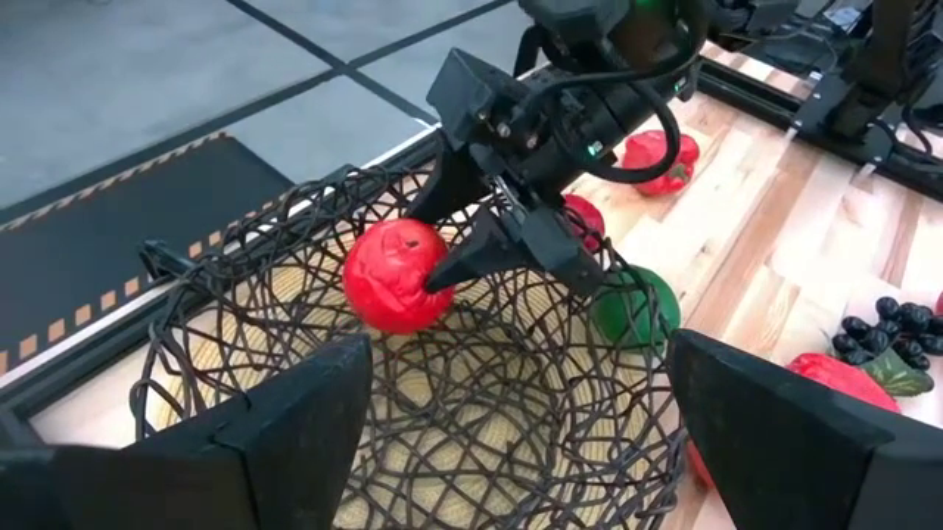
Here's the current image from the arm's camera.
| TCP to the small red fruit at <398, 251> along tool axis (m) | 0.194 |
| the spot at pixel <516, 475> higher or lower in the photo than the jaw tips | lower |
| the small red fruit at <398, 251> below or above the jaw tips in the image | above |
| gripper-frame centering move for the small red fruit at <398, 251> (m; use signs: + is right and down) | -0.060, 0.038 |
